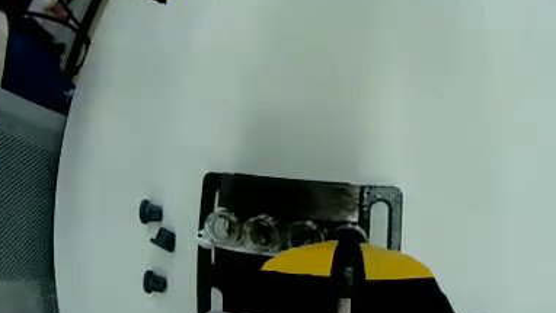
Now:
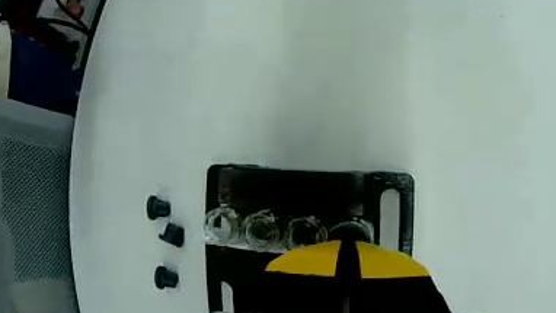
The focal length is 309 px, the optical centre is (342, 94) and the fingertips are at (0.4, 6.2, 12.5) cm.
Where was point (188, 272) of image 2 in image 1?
[177, 277]
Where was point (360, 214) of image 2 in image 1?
[355, 221]
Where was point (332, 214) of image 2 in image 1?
[327, 222]
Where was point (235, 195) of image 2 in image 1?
[233, 201]
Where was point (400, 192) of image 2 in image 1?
[389, 205]
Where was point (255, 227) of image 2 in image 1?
[254, 230]
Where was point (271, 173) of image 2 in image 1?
[267, 182]
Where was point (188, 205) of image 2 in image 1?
[181, 211]
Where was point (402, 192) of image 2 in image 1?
[391, 205]
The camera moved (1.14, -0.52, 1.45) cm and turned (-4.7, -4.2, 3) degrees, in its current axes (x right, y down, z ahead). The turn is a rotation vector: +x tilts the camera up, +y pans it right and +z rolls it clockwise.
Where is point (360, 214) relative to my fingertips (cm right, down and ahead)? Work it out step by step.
In image 1: (355, 221)
Lens distortion: small
With the camera's turn undone = (355, 221) rotated by (4.7, 4.2, -3) degrees = (383, 192)
Shift in x = 383 − 360 = 23 px
Pixels from centre = 383 − 342 = 41 px
Depth = (focal length × move right − pixels from centre × move ahead) / shift = (309 × 1.14 − 41 × 1.45) / 23 = (352.26 − 59.45) / 23 = 292.81 / 23 = 12.7 cm
Right of the camera ≈ 0.8 cm
Down from the camera ≈ 5.2 cm
Offset = (right, down, depth) − fingertips = (0.8, 5.2, 12.7) − (0.4, 6.2, 12.5) = (0.4, -1.0, 0.2) cm
If I closed now, would that point be between the fingertips? yes
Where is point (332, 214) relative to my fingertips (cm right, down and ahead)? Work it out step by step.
In image 1: (327, 222)
Lens distortion: small
With the camera's turn undone = (327, 222) rotated by (4.7, 4.2, -3) degrees = (356, 193)
Shift in x = 356 − 332 = 24 px
Pixels from centre = 356 − 342 = 14 px
Depth = (focal length × move right − pixels from centre × move ahead) / shift = (309 × 1.14 − 14 × 1.45) / 24 = (352.26 − 20.3) / 24 = 331.96 / 24 = 13.8 cm
Right of the camera ≈ -0.5 cm
Down from the camera ≈ 5.7 cm
Offset = (right, down, depth) − fingertips = (-0.5, 5.7, 13.8) − (0.4, 6.2, 12.5) = (-0.9, -0.5, 1.3) cm
If I closed now, would that point be between the fingertips? maybe
